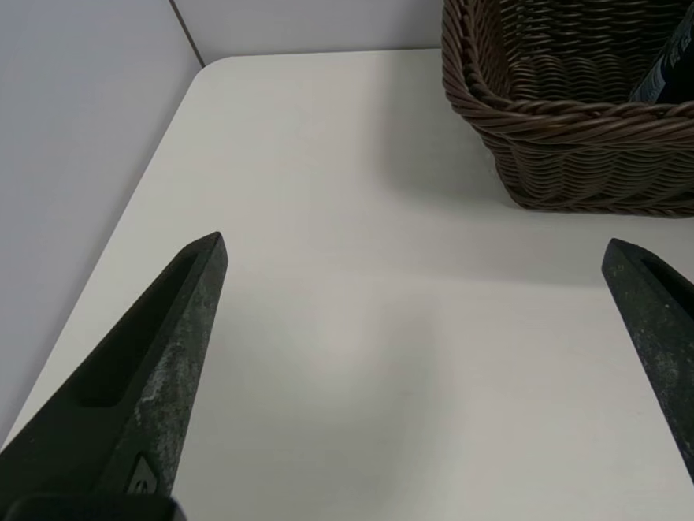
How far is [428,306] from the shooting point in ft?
0.90

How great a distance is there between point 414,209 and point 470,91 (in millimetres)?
102

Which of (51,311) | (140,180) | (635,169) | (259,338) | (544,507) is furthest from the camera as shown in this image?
(140,180)

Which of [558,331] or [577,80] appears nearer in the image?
[558,331]

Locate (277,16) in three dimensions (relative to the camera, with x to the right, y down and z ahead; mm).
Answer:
(-54, -192, 406)

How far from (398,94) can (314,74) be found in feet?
0.25

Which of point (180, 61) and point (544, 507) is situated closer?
point (544, 507)

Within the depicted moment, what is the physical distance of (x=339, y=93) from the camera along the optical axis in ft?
1.28

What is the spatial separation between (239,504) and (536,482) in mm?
134

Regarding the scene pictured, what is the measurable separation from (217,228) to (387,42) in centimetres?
20.3

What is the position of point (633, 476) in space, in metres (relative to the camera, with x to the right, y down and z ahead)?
(0.122, 0.092, 0.207)

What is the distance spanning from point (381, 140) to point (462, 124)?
0.06m

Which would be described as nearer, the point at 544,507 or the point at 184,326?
the point at 184,326

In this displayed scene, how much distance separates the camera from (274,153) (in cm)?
36.7

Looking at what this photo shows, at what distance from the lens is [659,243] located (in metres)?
0.27

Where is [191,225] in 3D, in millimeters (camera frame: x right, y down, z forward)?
(-102, -23, 342)

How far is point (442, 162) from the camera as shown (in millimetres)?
329

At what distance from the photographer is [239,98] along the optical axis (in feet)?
1.35

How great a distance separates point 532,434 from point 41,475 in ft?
0.68

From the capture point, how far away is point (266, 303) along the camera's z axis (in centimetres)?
29.5

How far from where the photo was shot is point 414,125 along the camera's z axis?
1.164 ft

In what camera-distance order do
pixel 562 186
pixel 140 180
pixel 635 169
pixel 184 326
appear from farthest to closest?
1. pixel 140 180
2. pixel 562 186
3. pixel 635 169
4. pixel 184 326

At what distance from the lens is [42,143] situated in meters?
0.30
